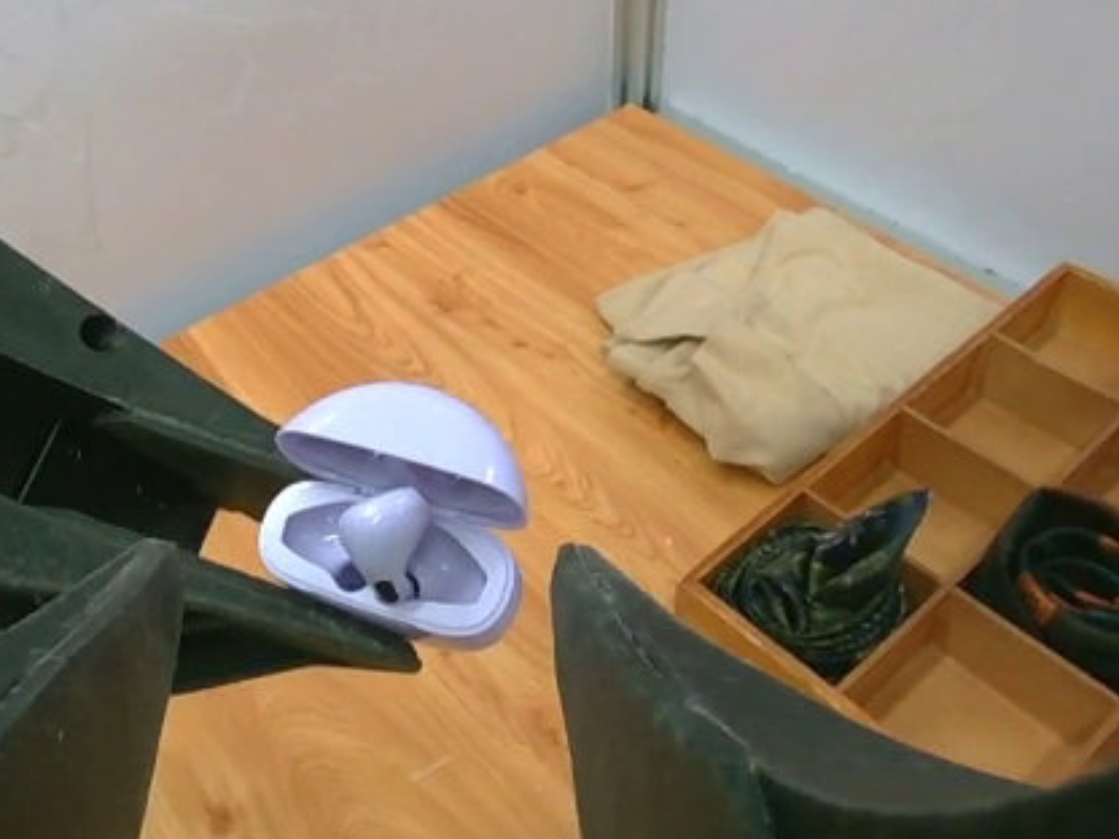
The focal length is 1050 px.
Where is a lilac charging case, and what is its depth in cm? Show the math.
Pixel: (372, 439)
Opposite edges: (379, 623), (424, 388)
Span in the image = √((424 - 379)² + (623 - 388)²) = 239 px
Real span ≈ 4.2 cm
Depth = focal length × real span / span in the image = 1050 × 4.2 / 239 = 18.5 cm
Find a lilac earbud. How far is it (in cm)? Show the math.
Pixel: (383, 528)
Opposite edges: (376, 495), (407, 598)
Span in the image = √((407 - 376)² + (598 - 495)²) = 108 px
Real span ≈ 1.9 cm
Depth = focal length × real span / span in the image = 1050 × 1.9 / 108 = 18.5 cm
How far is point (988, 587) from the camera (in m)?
0.480
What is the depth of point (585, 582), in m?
0.129
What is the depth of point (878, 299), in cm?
67.2
